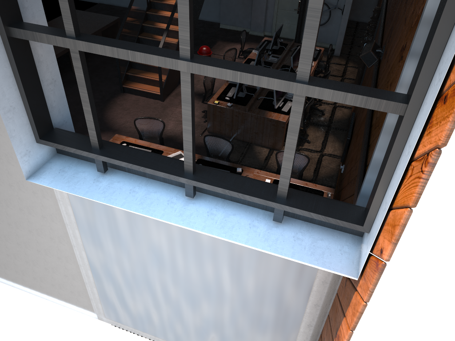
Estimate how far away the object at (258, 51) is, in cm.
1058.4
